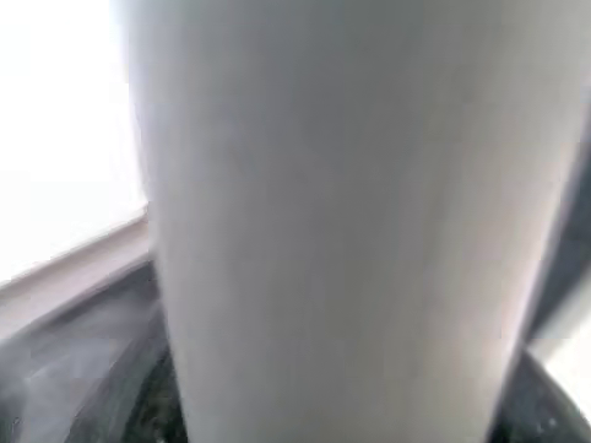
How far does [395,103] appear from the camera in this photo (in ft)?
0.16

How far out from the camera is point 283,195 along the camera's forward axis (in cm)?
5.4

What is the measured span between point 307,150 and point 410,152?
1.0cm

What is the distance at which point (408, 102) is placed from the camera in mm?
49

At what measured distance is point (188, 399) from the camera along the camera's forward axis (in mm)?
59

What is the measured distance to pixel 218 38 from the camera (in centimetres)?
4.9

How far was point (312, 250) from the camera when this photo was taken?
5.5 cm

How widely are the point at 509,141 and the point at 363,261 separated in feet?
0.06

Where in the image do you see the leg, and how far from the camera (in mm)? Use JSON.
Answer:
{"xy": [352, 228], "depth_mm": 54}

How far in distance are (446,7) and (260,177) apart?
0.078ft

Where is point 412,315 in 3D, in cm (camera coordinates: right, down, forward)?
(1.3, 1.1, 5.6)

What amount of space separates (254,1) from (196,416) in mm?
47

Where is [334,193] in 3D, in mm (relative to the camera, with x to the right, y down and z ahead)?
(4, -3, 53)

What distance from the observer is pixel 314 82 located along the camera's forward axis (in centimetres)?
4.9

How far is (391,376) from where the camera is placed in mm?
59
